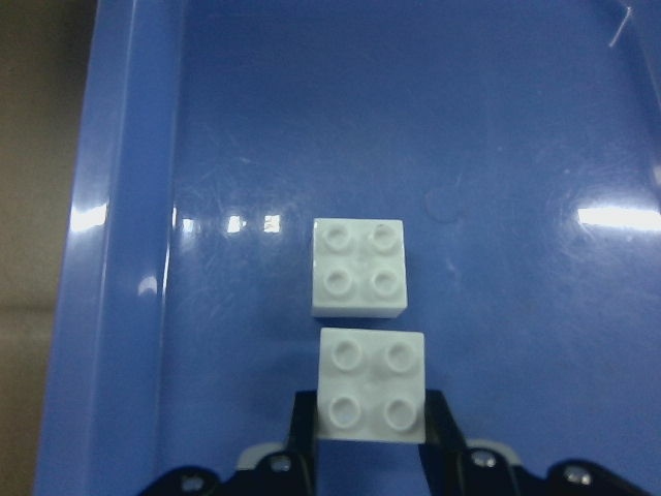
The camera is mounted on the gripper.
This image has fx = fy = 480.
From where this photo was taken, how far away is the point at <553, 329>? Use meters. about 0.181 m
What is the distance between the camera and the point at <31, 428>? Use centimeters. about 15.8 cm
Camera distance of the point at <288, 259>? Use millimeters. about 183 mm
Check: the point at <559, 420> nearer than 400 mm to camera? yep
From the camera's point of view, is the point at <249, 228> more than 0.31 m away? nope
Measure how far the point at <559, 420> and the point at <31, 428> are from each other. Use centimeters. about 18.1 cm
